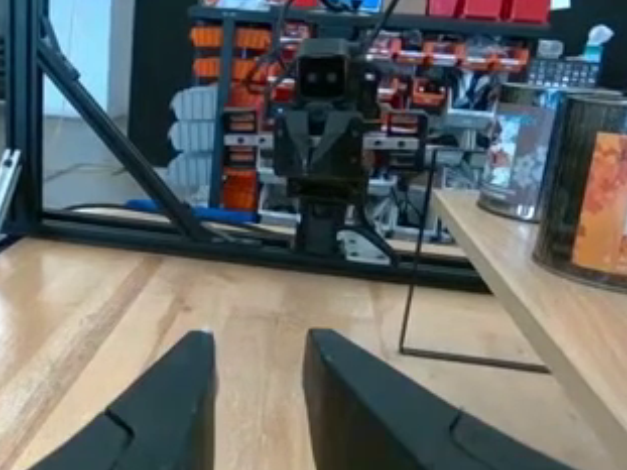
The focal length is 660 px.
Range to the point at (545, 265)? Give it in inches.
14.6 in
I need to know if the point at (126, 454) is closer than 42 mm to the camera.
No
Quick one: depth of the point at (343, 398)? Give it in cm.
8.6 cm
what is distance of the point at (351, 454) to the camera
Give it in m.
0.084 m
